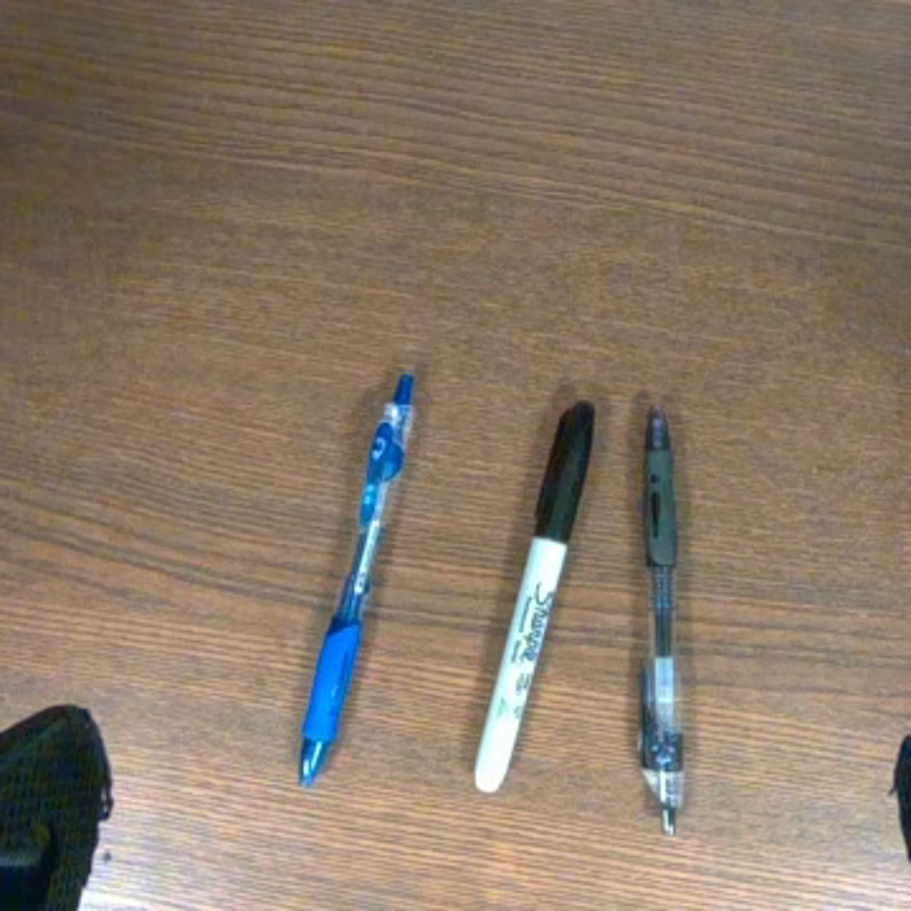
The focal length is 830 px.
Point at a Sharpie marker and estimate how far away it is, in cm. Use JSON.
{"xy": [573, 441], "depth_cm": 28.8}
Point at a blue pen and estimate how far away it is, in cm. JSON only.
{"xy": [337, 661], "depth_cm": 27.6}
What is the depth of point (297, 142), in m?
0.316
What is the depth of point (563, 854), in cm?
27.7
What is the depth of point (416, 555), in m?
0.292
